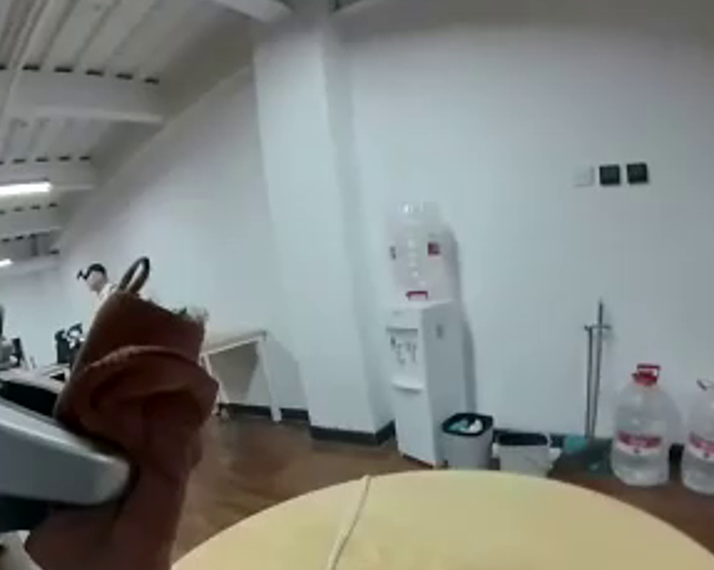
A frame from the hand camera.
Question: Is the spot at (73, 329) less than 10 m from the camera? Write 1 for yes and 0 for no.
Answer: 1

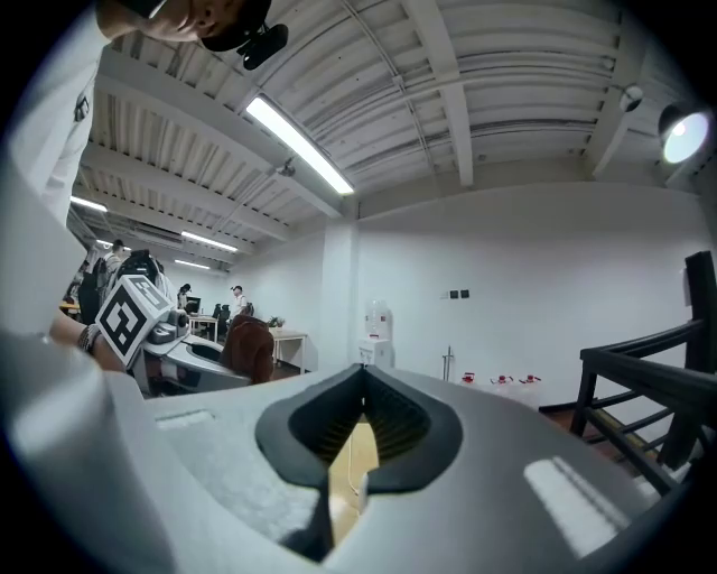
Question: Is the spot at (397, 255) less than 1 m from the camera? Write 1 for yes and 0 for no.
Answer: 0

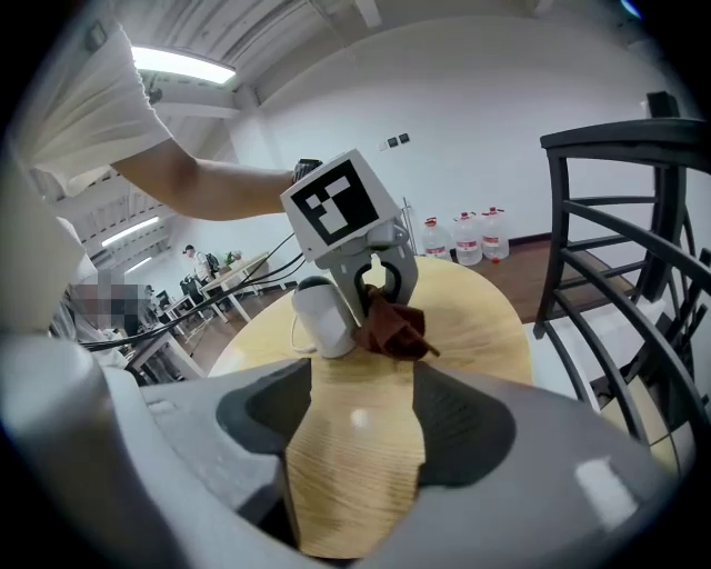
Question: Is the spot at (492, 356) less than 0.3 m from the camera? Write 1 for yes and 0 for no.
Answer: 1

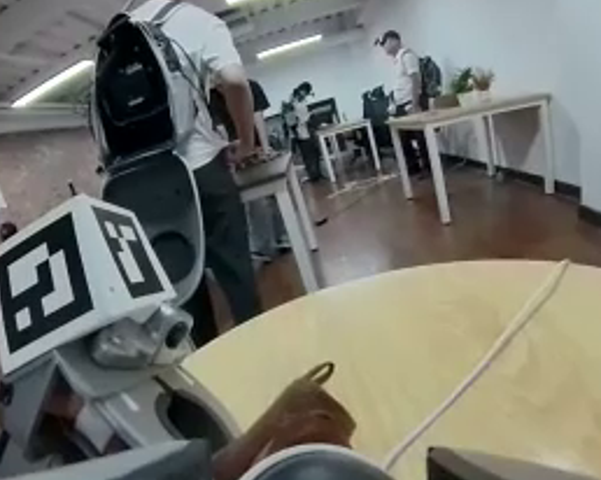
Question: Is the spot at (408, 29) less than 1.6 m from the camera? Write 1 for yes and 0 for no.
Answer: 0

